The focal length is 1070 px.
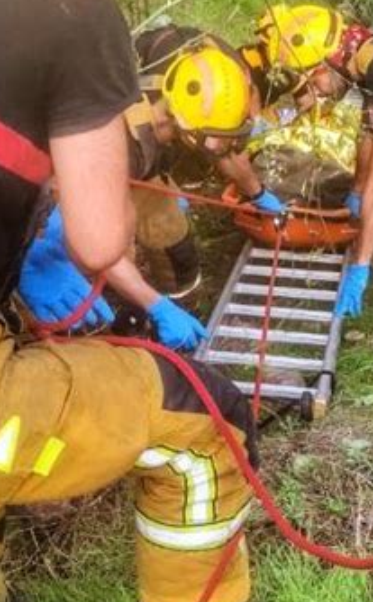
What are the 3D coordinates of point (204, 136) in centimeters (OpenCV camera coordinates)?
(7, -61, 392)

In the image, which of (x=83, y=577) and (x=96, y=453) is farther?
(x=83, y=577)

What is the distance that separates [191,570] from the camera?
2392mm

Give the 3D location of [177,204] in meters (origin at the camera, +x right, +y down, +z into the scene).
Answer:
(-0.04, -0.38, 4.23)

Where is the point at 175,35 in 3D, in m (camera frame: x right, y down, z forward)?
(-0.05, -1.10, 4.35)

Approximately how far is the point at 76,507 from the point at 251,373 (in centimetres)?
111

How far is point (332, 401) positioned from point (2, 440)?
1943 mm

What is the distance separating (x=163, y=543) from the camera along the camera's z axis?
2377mm

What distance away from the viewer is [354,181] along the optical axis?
4.80 m

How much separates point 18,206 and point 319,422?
189 centimetres

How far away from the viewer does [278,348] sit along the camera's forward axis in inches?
164

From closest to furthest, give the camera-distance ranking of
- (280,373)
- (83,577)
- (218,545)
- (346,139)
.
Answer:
(218,545)
(83,577)
(280,373)
(346,139)

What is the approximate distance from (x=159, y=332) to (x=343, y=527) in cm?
84

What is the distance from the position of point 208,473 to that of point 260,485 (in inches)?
4.6

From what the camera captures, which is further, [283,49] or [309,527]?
[283,49]

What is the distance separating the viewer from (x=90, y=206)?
6.19 ft

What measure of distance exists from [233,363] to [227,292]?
498 mm

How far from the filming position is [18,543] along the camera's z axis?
3068 millimetres

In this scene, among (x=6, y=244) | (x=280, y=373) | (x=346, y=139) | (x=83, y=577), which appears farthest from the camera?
(x=346, y=139)

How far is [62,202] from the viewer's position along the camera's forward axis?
1.91 m

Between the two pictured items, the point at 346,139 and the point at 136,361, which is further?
the point at 346,139

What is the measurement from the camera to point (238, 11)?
23.6 ft

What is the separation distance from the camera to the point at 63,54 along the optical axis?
5.76 feet
